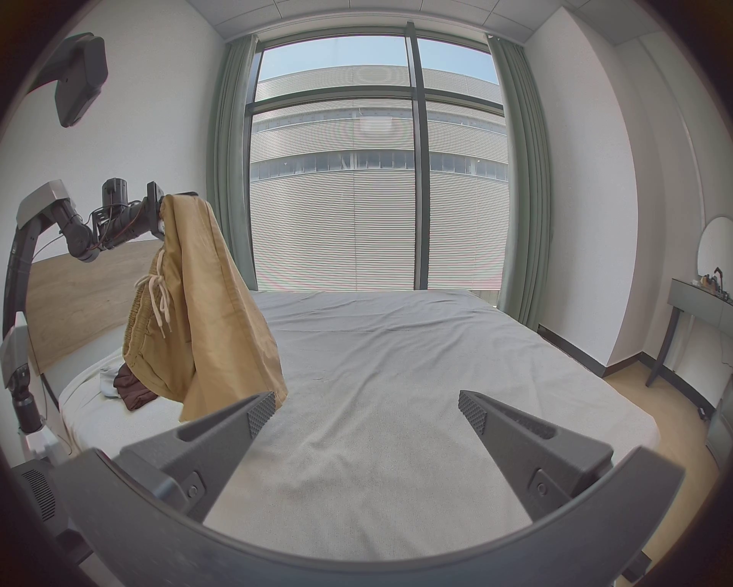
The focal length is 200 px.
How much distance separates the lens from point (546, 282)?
4.251 feet

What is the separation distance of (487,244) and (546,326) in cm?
88.3

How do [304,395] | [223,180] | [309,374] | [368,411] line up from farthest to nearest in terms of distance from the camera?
[223,180] > [309,374] > [304,395] > [368,411]

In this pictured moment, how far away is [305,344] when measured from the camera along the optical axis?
72.6 centimetres

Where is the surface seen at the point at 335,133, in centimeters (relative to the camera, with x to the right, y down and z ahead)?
(-23.9, -129.0, 132.3)

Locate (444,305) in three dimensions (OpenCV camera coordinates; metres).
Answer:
(0.471, 0.066, 1.129)

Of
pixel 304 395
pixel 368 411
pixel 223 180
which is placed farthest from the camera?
pixel 223 180

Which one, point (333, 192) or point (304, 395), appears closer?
point (304, 395)

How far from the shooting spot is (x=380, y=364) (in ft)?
1.97

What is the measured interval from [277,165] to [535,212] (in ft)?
6.95

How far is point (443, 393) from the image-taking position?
45.6 centimetres

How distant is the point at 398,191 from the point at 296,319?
48.25 inches

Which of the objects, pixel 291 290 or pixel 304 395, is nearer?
pixel 304 395

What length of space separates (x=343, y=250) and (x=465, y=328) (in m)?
1.09

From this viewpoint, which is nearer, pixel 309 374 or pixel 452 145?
pixel 309 374

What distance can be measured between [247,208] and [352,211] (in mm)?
867

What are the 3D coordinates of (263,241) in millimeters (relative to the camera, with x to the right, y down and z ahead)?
(-859, -442, 1523)

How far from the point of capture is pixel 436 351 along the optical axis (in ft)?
2.17

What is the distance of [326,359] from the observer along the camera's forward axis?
2.067 feet

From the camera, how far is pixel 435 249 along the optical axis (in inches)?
57.01

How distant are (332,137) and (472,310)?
5.365 ft

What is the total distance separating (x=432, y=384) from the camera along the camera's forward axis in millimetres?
496

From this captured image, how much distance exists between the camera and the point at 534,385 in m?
0.42
